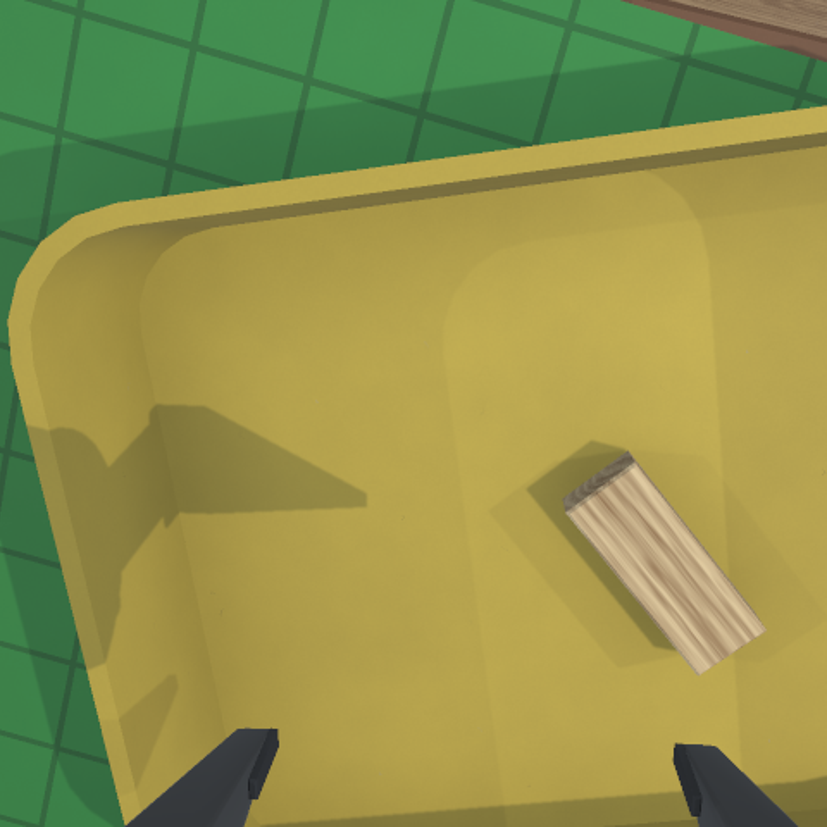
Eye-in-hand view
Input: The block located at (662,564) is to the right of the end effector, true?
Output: Yes.
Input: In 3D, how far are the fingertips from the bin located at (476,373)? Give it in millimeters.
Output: Approx. 115 mm.
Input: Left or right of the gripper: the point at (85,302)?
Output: Left.
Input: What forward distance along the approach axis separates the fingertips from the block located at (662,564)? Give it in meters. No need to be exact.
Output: Approx. 0.08 m.
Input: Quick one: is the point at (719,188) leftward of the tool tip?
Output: No.
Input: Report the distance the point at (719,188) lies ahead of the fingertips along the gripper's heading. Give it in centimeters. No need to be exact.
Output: Approx. 10 cm.
